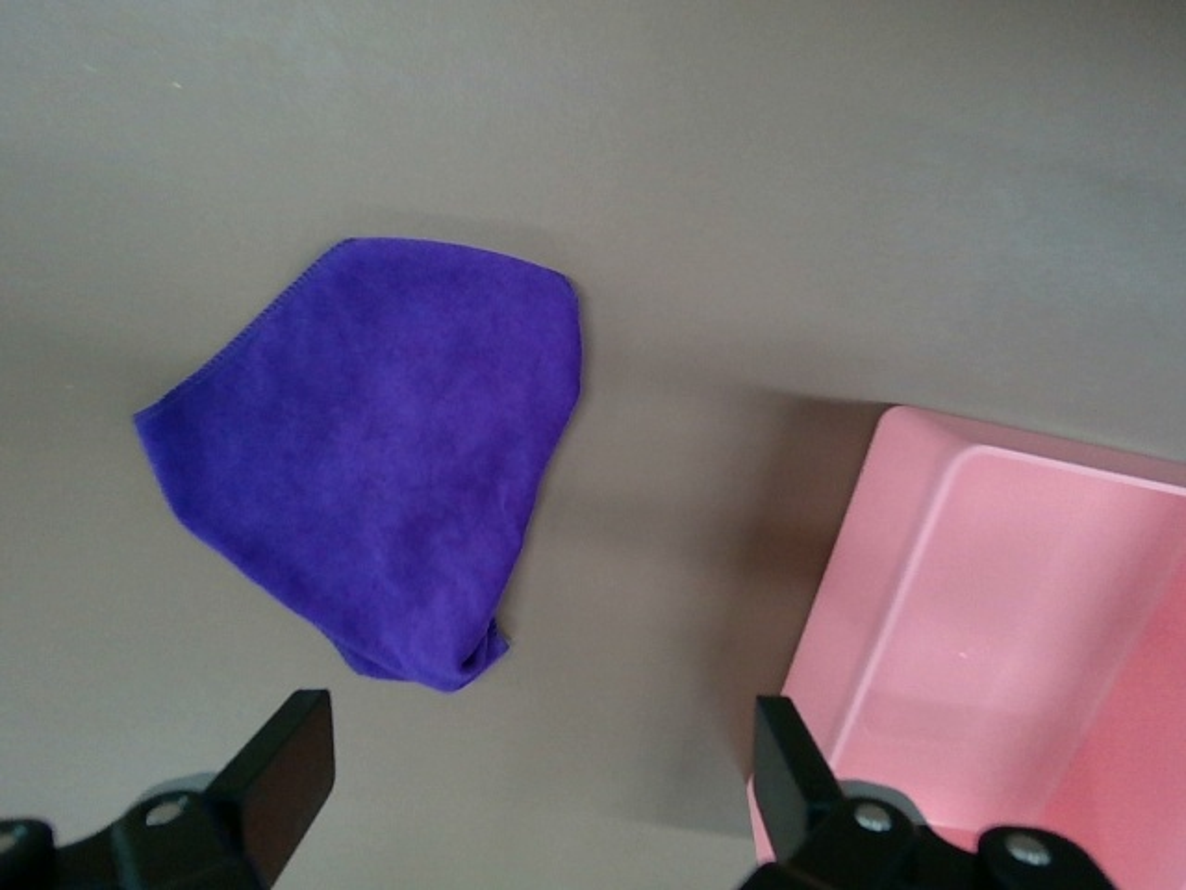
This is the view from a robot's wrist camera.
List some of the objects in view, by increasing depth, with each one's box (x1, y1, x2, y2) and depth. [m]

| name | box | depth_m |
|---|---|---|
| purple cloth | [135, 239, 580, 692] | 0.415 |
| pink plastic bin | [784, 408, 1186, 890] | 0.468 |

